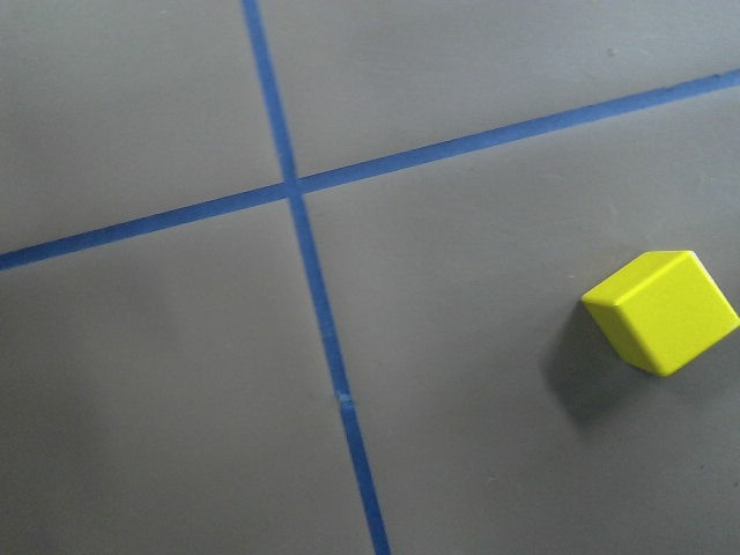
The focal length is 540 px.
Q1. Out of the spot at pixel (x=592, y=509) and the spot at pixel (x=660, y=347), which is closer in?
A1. the spot at pixel (x=660, y=347)

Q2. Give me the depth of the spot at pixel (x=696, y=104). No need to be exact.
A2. roughly 32 centimeters

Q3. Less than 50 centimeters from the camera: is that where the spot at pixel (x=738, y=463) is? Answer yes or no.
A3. yes

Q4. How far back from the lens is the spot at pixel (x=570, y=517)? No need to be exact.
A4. roughly 33 centimeters

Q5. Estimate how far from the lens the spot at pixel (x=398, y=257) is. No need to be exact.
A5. roughly 33 centimeters

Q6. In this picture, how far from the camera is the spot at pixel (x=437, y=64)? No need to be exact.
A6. roughly 32 centimeters

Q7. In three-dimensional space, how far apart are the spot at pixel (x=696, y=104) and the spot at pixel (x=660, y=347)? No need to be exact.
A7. roughly 15 centimeters

